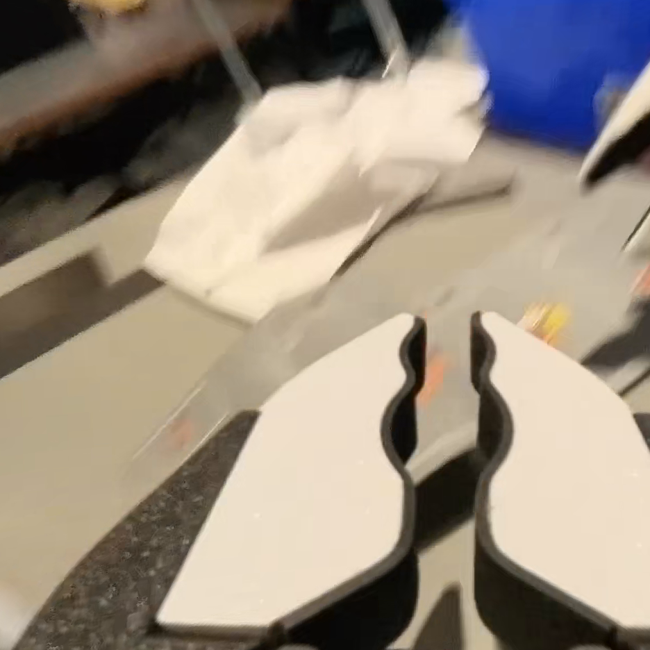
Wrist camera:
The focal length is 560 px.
[request] Say the depth of the point at (567, 269).
[reply] 28.5 cm.
[request] Does the point at (611, 648) appear closer to the camera than the point at (555, 472) in this picture? (Y/N)
[reply] Y.
[request] What distance is there between the point at (376, 160) and the point at (611, 648)?
[reply] 34.6 cm.
[request] Is the distance from the camera to the point at (23, 199) smaller than the distance from the camera to the point at (272, 62)? (Y/N)
[reply] N.
[request] How far off is the point at (376, 160) from whoever took this picture?
[reply] 37.0 cm.
[request] What's the range from the camera to the point at (587, 47)?
[reply] 33.2 cm.
